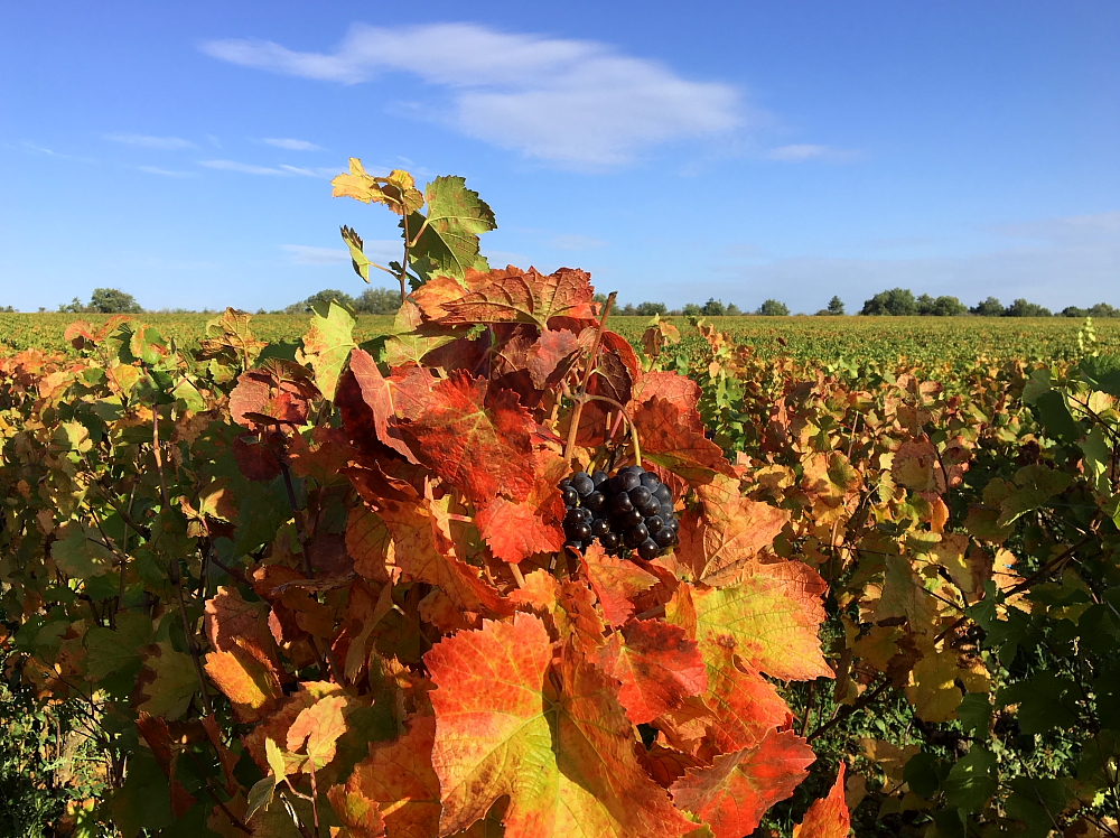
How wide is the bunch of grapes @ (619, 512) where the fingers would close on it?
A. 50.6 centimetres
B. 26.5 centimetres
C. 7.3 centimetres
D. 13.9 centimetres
C.
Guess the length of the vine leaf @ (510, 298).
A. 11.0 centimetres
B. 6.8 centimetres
A.
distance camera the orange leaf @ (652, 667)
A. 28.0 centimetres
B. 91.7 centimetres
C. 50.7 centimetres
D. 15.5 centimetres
C.
